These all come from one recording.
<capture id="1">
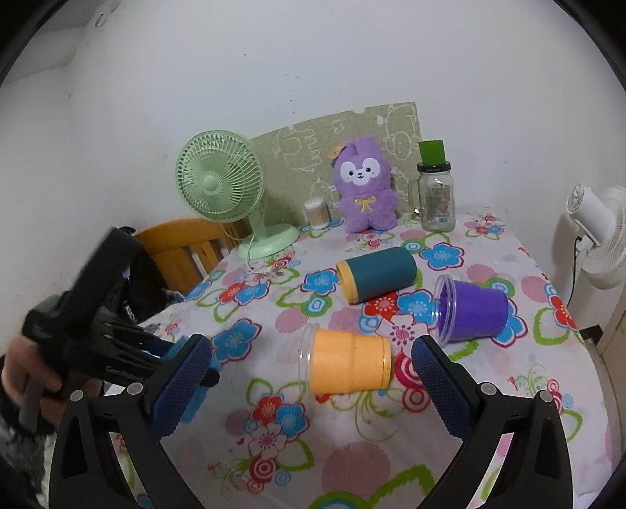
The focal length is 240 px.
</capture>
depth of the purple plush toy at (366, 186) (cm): 49.3
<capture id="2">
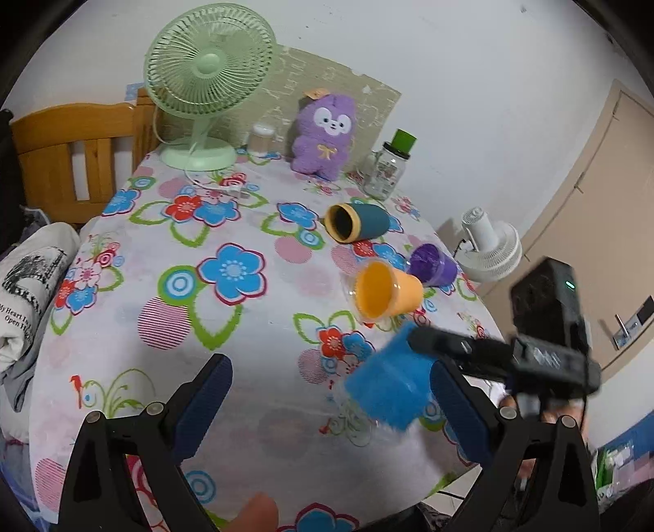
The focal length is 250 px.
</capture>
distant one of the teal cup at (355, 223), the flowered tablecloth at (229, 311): teal cup
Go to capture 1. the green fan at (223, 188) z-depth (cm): 46.0
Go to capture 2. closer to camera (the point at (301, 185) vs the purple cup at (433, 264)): purple cup at (433, 264)
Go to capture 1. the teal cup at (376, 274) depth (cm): 31.7
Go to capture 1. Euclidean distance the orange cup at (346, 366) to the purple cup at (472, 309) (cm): 13.4
